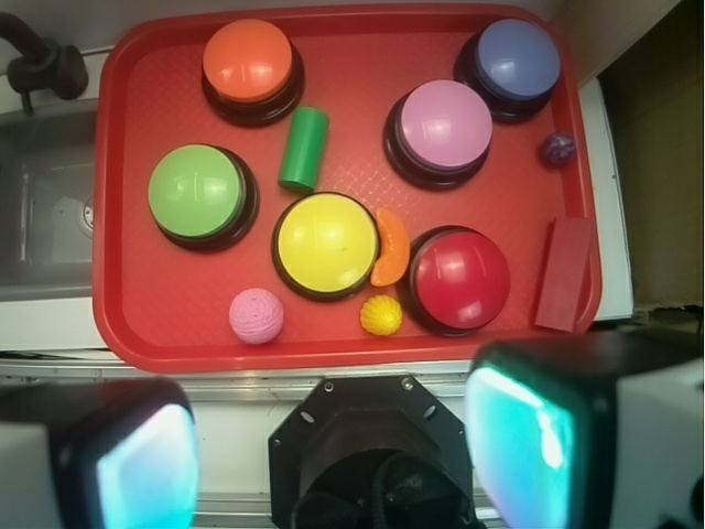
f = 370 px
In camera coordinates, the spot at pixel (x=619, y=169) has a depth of thirty-two centimetres.
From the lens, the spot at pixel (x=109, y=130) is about thirty centimetres away.
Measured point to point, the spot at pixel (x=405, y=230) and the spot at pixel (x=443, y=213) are five centimetres apart.
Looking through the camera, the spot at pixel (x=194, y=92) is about thirty-one centimetres away.
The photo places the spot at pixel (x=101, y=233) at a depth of twenty-nine centimetres.
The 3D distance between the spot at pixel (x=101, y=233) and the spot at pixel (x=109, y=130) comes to nine centimetres.
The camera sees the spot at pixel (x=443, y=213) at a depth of thirty-one centimetres.
